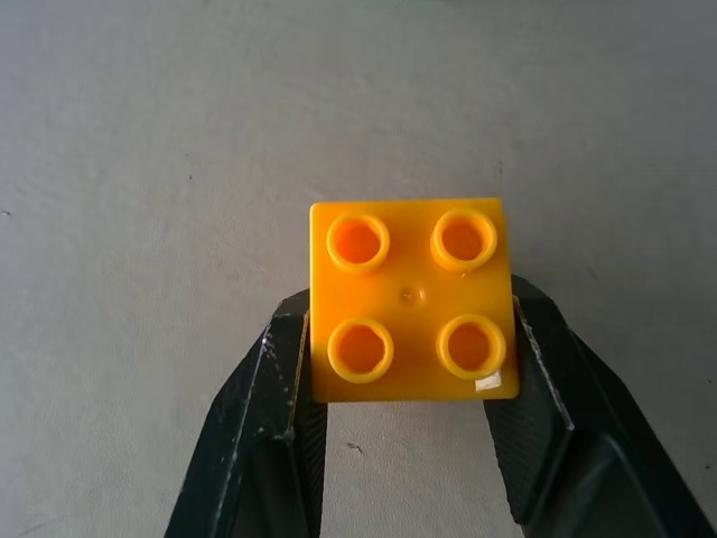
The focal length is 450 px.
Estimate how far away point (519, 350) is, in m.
0.072
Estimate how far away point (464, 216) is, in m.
0.074
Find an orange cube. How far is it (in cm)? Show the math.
Location: (411, 314)
Opposite edges: (310, 302), (511, 298)
Apparent span = √((511 - 310)² + (302 - 298)²) = 201 px
Actual span ≈ 3.3 cm
Depth = focal length · actual span / apparent span = 450 · 3.3 / 201 = 7.4 cm
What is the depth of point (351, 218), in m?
0.075
